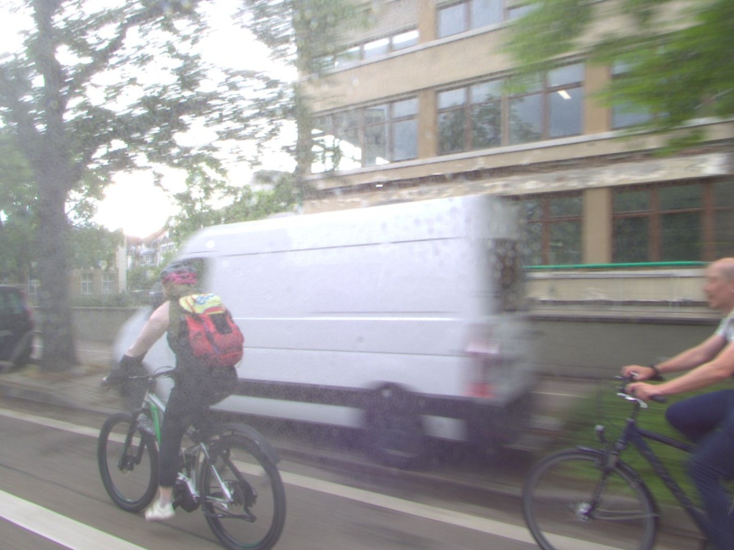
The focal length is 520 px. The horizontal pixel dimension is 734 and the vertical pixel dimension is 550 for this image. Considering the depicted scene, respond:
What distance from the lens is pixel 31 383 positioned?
838 cm

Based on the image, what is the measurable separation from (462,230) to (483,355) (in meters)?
1.07

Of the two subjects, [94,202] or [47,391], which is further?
[94,202]

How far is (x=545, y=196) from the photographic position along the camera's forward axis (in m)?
18.0

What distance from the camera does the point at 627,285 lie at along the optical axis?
1648cm

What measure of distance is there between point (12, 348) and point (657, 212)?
17.6 metres

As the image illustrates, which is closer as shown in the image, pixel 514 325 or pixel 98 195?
pixel 514 325

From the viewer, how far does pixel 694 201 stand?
1861cm

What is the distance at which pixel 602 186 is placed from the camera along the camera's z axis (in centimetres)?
1692

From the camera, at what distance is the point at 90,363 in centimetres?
960

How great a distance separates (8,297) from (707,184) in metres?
18.7

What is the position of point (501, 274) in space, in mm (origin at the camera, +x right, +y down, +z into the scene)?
(1178, -1, 4652)

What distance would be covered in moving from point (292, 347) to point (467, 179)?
49.8 ft

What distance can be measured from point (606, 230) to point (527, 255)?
12.4 meters

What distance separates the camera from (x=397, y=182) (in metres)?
20.6

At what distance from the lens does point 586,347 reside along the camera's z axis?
8.62 m

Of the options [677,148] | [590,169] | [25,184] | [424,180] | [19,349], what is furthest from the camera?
[424,180]

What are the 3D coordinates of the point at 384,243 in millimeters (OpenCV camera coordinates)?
(161, -282, 4975)

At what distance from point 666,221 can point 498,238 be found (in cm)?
1381

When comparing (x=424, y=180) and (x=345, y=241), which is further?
(x=424, y=180)

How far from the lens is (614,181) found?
16776 millimetres

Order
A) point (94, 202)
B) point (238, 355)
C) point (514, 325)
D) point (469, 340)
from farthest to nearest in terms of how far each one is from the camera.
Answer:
point (94, 202)
point (514, 325)
point (469, 340)
point (238, 355)

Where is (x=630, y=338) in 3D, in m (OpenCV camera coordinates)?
(4.10, 0.96, 8.31)
